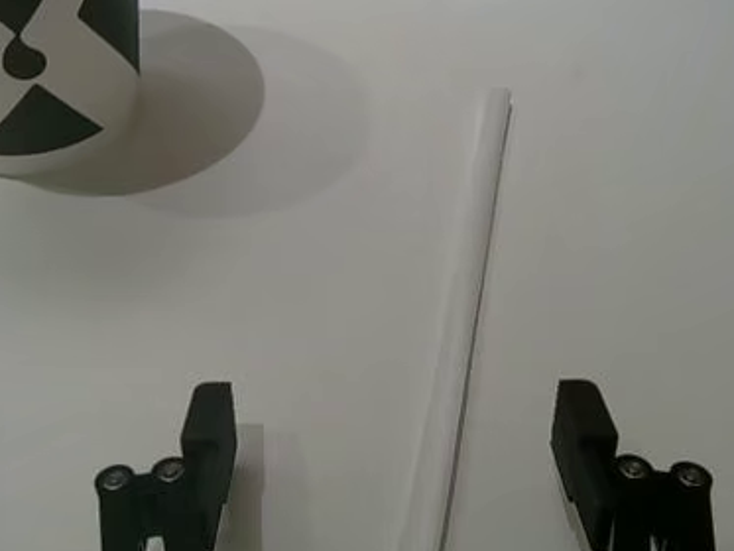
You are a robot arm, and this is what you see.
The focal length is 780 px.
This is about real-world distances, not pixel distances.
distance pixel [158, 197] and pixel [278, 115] 5.2 cm
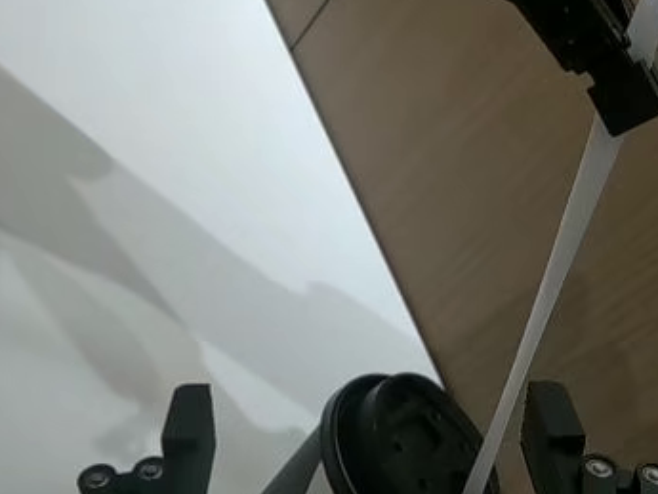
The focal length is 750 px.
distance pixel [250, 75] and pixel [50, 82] 20.9 cm
